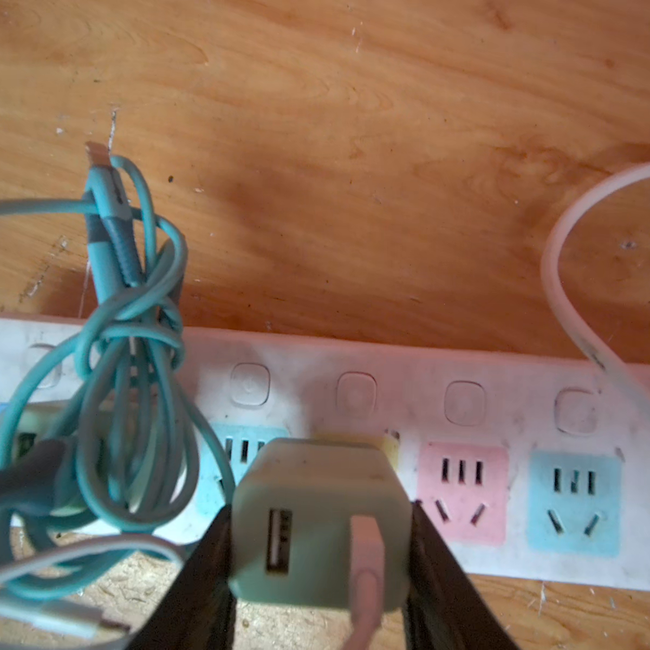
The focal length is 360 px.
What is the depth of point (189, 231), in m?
0.178
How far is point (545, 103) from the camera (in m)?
0.176
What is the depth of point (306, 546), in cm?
7.7
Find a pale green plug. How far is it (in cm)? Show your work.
Pixel: (308, 483)
Edges: (232, 518), (410, 529)
Size in pixels = √((410 - 232)² + (529 - 518)²) = 178 px
True size ≈ 3.8 cm
Distance = focal length × true size / size in pixels = 360 × 3.8 / 178 = 7.7 cm
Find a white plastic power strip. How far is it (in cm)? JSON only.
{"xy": [557, 491], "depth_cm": 13.8}
